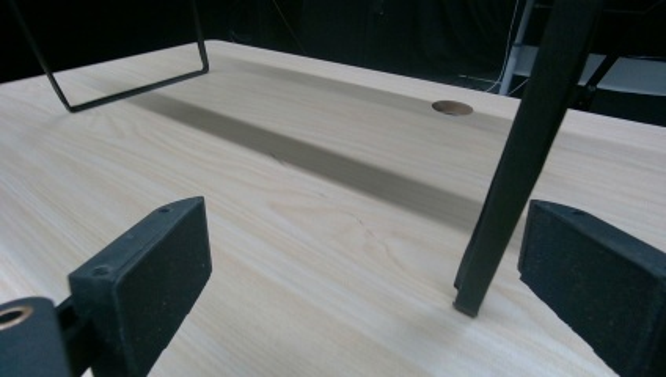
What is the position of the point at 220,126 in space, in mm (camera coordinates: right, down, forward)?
(-110, -61, 337)

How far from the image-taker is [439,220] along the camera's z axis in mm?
214

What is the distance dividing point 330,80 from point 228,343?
14.52 inches

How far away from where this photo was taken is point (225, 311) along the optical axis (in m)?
0.164

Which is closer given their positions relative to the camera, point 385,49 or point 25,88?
point 25,88

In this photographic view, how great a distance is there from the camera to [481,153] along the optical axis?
0.284 meters

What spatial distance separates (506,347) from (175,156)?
272 millimetres

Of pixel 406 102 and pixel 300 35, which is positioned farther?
pixel 300 35

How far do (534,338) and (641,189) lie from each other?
0.172 m

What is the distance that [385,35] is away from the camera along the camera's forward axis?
174.1 centimetres

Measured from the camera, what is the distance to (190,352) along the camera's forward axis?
14.9cm

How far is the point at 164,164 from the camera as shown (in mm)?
282

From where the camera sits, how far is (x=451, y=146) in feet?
0.969

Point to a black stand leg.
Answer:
(517, 157)

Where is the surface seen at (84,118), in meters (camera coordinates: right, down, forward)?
(-0.263, -0.074, 0.358)

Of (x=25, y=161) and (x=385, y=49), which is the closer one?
(x=25, y=161)

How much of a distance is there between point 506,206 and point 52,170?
33.7 cm

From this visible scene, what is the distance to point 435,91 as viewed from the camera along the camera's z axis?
415mm
